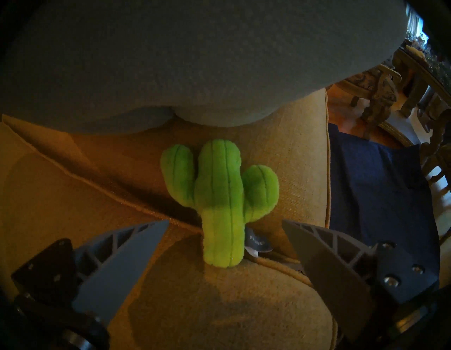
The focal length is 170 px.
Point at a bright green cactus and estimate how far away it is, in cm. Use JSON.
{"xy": [227, 198], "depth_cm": 12.6}
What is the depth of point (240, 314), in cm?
9.9
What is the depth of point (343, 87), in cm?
105.6
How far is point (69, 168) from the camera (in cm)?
18.3
